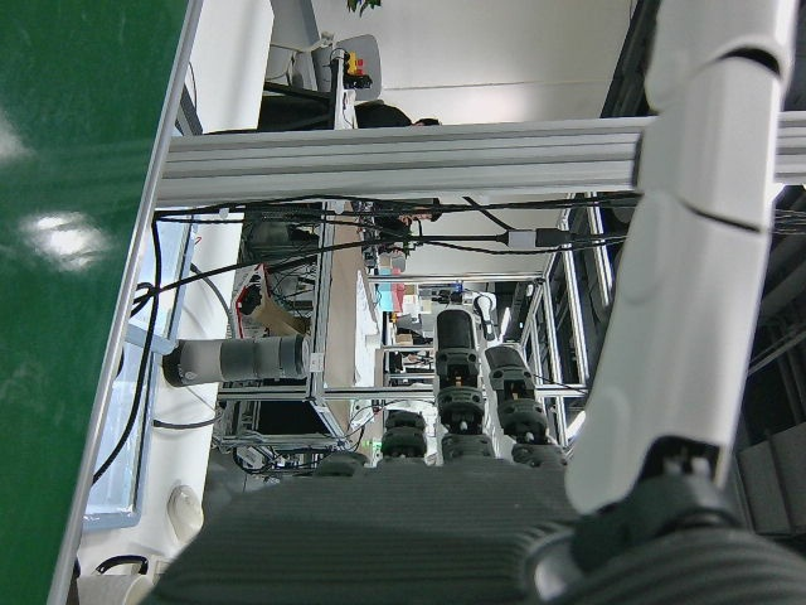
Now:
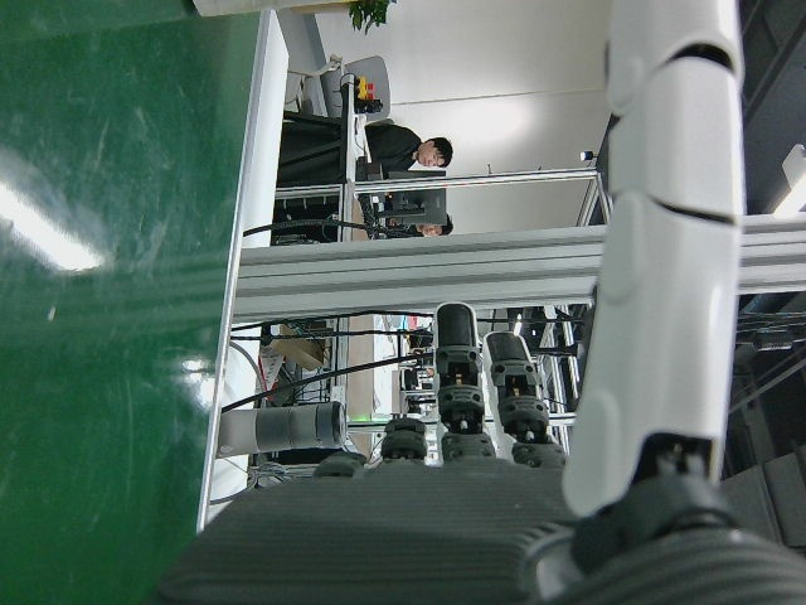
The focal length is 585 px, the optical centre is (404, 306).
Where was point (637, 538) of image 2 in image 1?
on the gripper
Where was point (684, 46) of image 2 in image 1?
moved
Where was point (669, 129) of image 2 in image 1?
moved
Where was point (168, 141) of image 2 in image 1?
out of view
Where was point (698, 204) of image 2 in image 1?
moved
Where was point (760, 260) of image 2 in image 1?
hidden
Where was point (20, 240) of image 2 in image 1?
out of view
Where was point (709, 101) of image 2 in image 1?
moved
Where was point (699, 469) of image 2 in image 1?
on the gripper
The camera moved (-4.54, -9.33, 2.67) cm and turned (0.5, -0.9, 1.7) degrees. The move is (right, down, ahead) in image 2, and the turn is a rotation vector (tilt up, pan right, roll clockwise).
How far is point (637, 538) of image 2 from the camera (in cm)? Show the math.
Same point in image 1: it moves with the camera, so can't triangulate
Depth by eye ≈ 8.0 cm
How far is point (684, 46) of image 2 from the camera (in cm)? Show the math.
Same point in image 1: it moved, so can't triangulate
Depth by eye ≈ 8.9 cm
